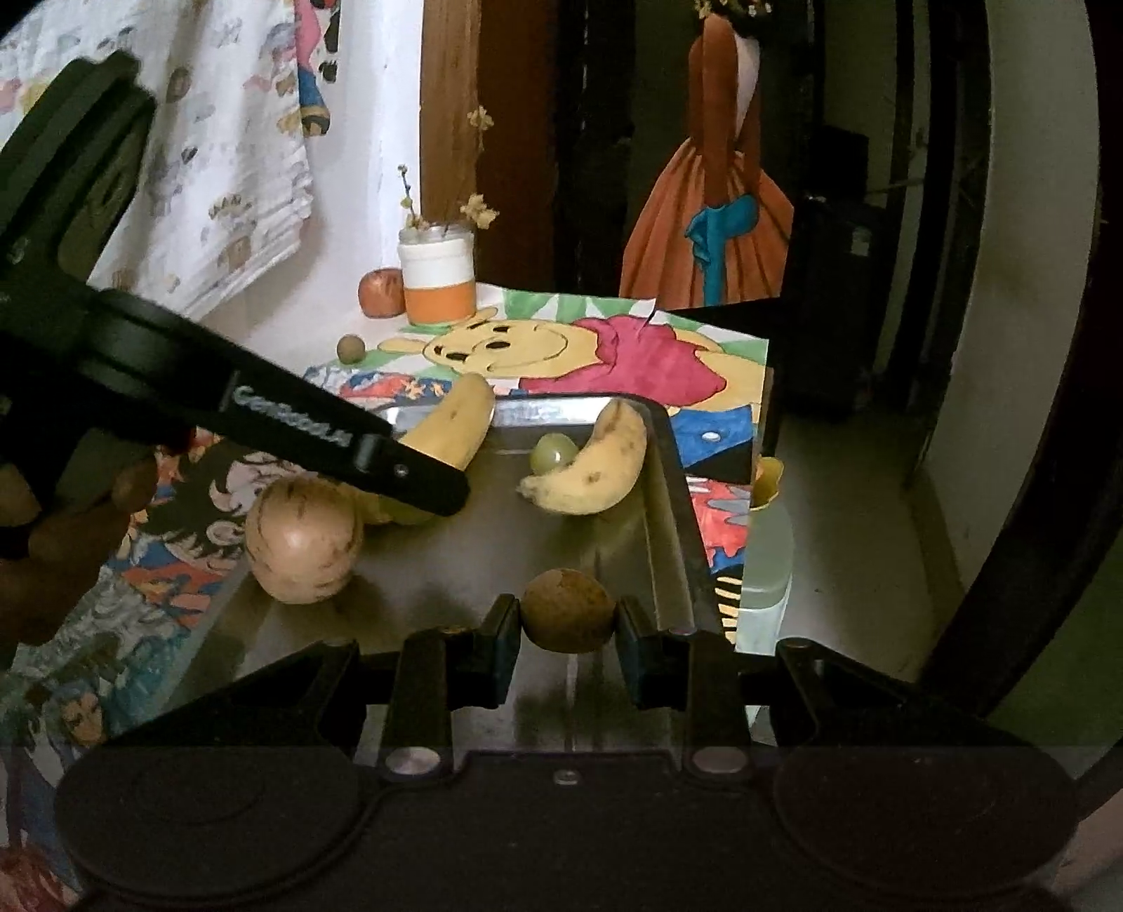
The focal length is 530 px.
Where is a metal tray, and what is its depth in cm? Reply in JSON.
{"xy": [442, 571], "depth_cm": 22.4}
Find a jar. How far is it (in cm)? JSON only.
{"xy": [439, 267], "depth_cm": 50.7}
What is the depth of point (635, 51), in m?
0.640
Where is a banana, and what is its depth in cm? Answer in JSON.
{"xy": [598, 479], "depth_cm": 23.9}
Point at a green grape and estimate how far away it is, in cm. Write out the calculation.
Location: (555, 447)
Endpoints: (530, 460), (574, 443)
Apparent size = √((574 − 530)² + (460 − 443)²) = 47 px
Actual size ≈ 2.5 cm
Distance from the camera = focal length × actual size ÷ apparent size = 530 × 2.5 ÷ 47 = 28.2 cm
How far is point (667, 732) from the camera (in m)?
0.152
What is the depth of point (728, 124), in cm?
83.6
